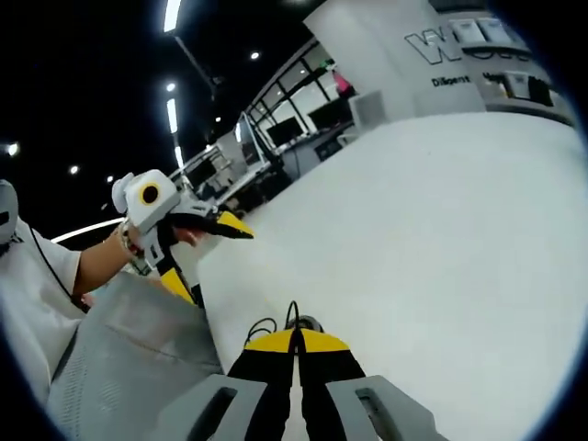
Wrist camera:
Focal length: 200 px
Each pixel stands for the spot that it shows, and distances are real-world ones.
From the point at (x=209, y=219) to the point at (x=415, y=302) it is 245 mm.
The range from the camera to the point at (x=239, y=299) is 301 mm.
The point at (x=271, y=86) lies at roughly 3155 mm from the camera.
